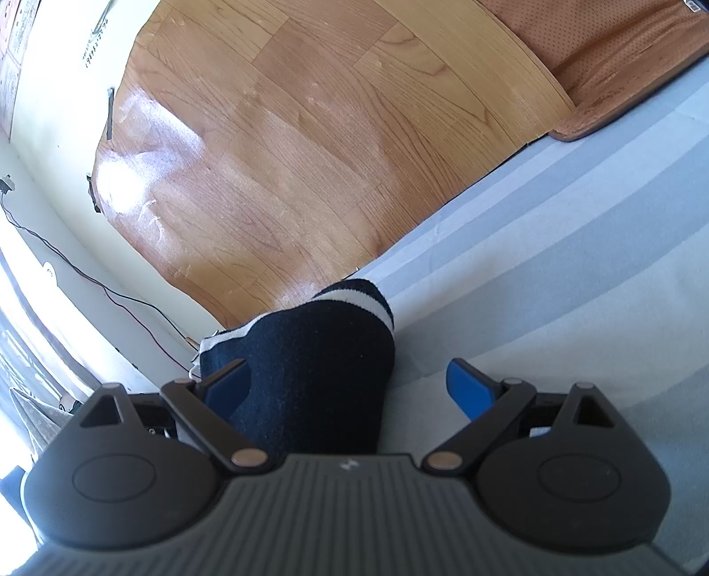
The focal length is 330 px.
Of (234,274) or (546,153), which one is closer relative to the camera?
(546,153)

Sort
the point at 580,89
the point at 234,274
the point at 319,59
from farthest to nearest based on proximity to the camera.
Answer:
1. the point at 234,274
2. the point at 319,59
3. the point at 580,89

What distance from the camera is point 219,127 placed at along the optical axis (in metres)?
0.435

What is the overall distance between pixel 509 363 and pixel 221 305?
63.7 centimetres

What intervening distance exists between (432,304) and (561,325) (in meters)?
0.120

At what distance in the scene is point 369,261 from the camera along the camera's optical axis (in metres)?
0.502

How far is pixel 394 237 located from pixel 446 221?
11.7cm

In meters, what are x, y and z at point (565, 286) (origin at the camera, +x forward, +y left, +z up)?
(0.142, -0.110, 0.000)

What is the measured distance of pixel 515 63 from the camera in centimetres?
27.8

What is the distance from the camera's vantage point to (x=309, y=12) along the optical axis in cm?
31.4

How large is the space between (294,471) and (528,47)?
43.1 centimetres

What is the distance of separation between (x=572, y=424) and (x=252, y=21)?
517 millimetres

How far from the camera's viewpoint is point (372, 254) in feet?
1.623

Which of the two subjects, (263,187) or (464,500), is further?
(263,187)

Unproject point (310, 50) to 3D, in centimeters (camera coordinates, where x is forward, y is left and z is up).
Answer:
(34.9, 5.1, 30.9)

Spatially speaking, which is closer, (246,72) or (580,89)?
(580,89)

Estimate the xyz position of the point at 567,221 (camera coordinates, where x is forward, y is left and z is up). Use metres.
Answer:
(0.175, -0.139, 0.041)

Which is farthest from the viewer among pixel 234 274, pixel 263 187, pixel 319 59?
pixel 234 274

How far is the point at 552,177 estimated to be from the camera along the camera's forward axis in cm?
23.0

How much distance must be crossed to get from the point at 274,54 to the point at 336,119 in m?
0.131

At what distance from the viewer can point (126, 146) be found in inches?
19.15

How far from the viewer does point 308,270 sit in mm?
556

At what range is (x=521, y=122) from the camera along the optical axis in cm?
31.8
